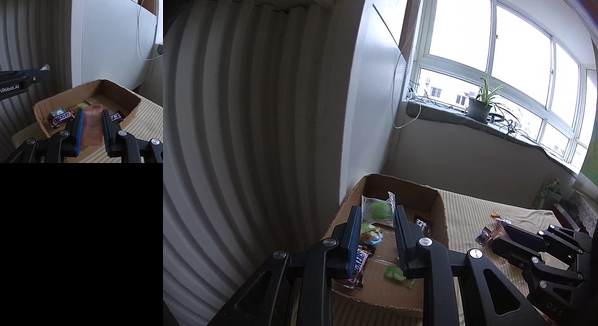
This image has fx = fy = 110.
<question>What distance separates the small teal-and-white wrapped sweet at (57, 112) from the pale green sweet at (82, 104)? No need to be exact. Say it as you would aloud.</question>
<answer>Eighty millimetres</answer>
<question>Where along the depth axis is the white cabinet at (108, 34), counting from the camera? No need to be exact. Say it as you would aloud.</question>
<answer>Three hundred forty-two millimetres</answer>
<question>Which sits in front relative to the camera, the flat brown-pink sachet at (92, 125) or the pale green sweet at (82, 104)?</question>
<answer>The flat brown-pink sachet</answer>
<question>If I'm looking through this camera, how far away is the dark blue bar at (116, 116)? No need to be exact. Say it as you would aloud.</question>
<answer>Two hundred sixty-nine millimetres</answer>
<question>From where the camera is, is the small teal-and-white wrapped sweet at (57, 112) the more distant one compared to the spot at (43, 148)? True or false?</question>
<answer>True</answer>
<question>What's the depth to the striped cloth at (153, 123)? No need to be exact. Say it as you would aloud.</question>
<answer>Two hundred sixty-three millimetres</answer>
